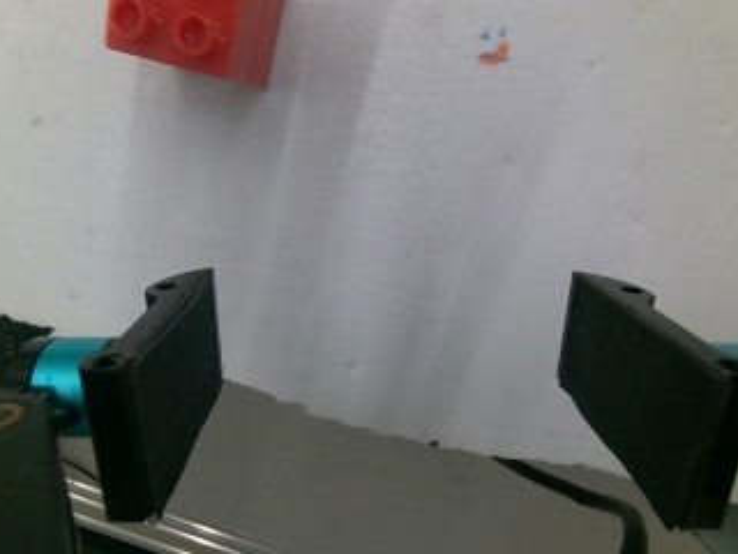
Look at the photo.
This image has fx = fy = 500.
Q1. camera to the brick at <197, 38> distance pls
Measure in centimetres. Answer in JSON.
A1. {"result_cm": 11.4}

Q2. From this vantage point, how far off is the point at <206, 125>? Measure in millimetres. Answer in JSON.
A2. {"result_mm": 162}

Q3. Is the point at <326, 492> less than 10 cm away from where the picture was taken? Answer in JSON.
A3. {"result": false}

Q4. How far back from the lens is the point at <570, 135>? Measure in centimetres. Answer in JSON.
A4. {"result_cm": 15.7}

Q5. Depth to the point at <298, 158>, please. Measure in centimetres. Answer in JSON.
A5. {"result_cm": 16.3}

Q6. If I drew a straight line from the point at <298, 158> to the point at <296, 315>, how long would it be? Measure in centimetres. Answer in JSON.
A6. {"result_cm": 5.4}

